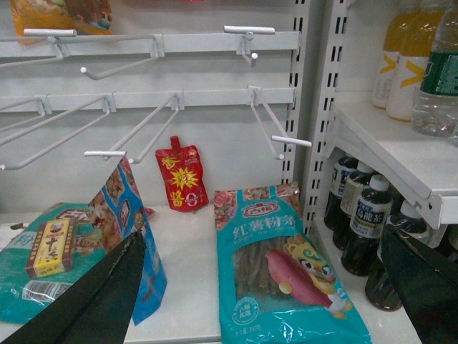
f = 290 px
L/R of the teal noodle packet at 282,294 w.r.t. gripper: right
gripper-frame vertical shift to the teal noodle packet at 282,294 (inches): 11.3 down
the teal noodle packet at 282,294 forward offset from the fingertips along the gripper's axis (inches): 7.8
